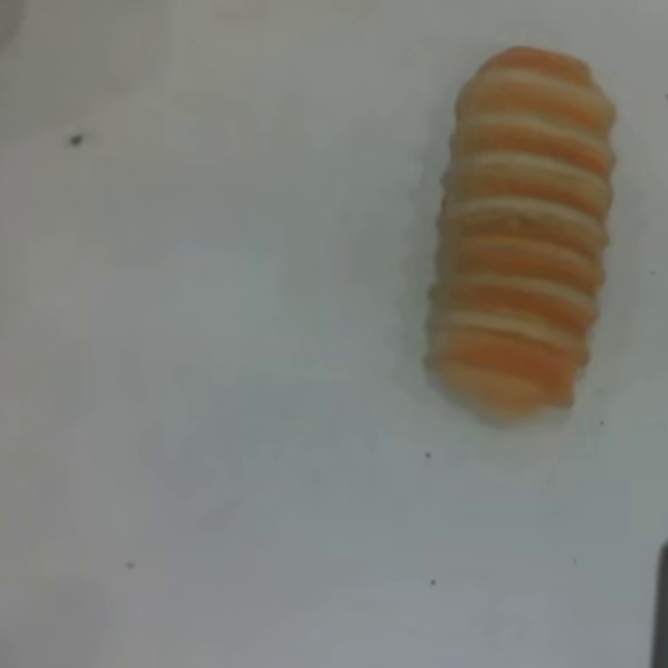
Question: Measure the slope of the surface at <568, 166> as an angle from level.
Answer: 19°

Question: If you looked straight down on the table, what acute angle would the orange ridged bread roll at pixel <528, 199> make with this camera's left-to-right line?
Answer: 81°

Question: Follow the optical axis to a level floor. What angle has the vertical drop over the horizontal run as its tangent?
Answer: 69°

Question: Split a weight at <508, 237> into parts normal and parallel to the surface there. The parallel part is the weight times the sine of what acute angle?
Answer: 6°

